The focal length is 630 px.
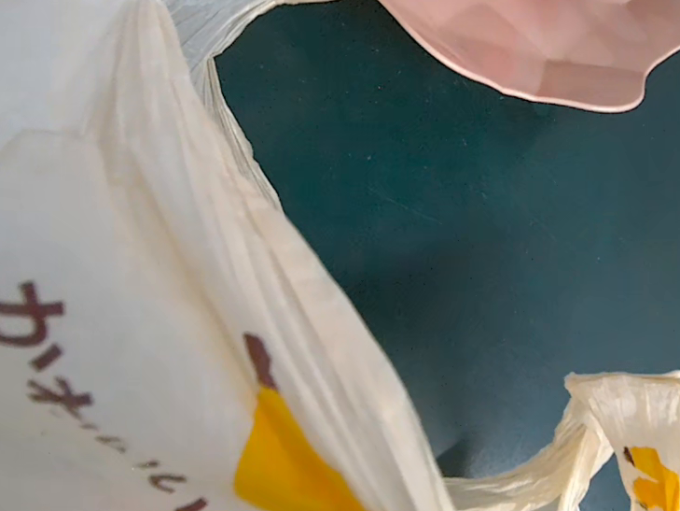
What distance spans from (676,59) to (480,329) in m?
0.22

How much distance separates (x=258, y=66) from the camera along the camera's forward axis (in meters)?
0.31

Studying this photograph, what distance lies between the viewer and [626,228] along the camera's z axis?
13.59 inches

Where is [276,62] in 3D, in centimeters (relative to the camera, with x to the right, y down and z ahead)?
(-2.7, -8.6, 30.9)

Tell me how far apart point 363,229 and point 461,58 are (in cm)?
8.8

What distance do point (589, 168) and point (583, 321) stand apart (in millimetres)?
84

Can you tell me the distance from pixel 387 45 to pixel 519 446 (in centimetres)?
20.4

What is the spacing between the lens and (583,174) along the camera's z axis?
1.126 feet

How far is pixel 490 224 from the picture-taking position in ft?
1.06

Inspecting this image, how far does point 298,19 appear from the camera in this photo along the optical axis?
0.32m

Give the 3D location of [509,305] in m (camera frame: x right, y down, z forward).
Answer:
(0.091, 0.024, 0.322)

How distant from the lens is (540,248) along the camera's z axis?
330mm

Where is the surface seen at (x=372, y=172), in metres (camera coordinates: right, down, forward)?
(0.018, -0.038, 0.313)

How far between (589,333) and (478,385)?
74mm

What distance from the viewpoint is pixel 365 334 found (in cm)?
11.3

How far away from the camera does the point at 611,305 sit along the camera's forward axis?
336mm

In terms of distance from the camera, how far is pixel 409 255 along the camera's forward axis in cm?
31.2
